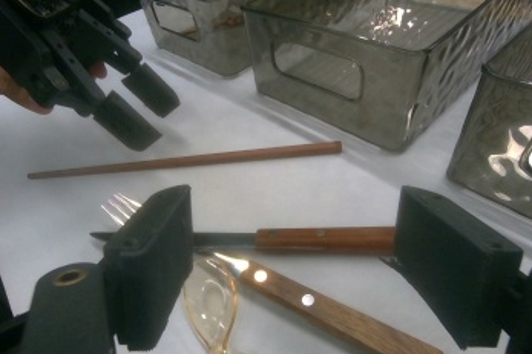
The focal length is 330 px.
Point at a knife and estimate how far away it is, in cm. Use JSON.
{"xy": [325, 239], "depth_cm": 18.3}
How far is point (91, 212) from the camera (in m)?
0.237
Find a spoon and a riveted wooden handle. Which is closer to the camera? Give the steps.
Spoon: at (210, 284), depth ~ 18.7 cm
Riveted wooden handle: at (396, 348), depth ~ 14.4 cm
Comparison: 14.4 < 18.7
Closer: riveted wooden handle
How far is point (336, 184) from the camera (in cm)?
22.5
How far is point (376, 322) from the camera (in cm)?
15.2
